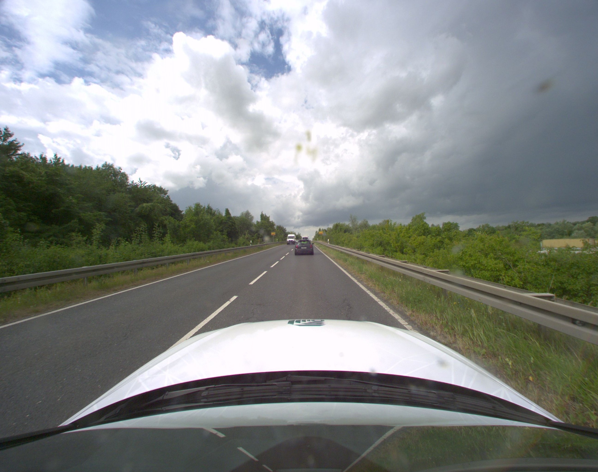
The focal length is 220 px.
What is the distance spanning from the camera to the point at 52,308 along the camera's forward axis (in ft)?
16.6

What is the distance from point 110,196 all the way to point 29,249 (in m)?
21.4

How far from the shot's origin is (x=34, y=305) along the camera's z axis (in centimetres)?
506

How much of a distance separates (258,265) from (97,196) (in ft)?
79.3

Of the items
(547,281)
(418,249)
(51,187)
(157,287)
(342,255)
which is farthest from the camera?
(51,187)

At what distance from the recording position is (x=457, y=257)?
6717mm

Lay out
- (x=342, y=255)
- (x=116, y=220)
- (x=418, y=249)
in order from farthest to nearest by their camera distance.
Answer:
(x=116, y=220)
(x=342, y=255)
(x=418, y=249)

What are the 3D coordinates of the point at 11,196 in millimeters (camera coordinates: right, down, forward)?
(-22227, -2899, 17074)

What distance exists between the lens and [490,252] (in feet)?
21.0

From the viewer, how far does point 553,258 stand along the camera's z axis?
470 centimetres

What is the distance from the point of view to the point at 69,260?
8.28m

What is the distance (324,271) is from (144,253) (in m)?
10.6

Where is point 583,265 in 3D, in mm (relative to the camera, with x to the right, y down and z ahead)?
(5461, 593, 4357)

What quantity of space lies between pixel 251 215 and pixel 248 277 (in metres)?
67.4

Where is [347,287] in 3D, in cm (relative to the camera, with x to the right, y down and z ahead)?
(134, 158, 674)

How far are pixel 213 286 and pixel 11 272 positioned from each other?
5922mm

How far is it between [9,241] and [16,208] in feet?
42.4

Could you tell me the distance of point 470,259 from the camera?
639 centimetres

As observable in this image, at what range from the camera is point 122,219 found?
1083 inches

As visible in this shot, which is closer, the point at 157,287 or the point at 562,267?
the point at 562,267

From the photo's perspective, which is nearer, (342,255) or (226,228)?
(342,255)

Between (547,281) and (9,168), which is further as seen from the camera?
(9,168)

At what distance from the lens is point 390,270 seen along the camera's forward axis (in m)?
7.63
